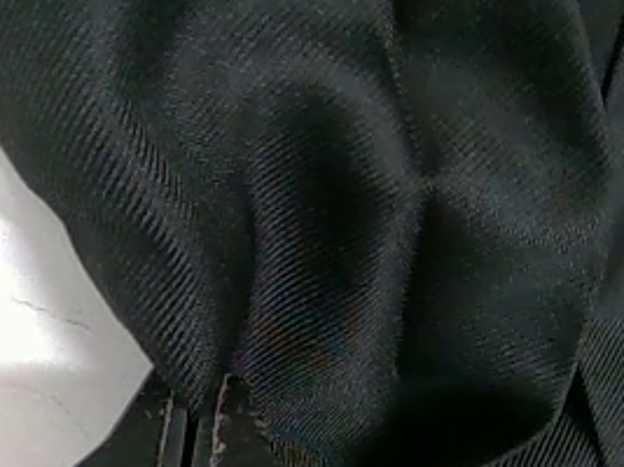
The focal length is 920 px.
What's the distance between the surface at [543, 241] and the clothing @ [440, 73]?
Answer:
33 mm.
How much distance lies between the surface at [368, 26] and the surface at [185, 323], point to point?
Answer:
56 mm.
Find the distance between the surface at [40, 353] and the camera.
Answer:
150 mm.
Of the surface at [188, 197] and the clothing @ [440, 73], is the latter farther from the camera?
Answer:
Yes.
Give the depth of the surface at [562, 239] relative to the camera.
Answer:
158 mm.
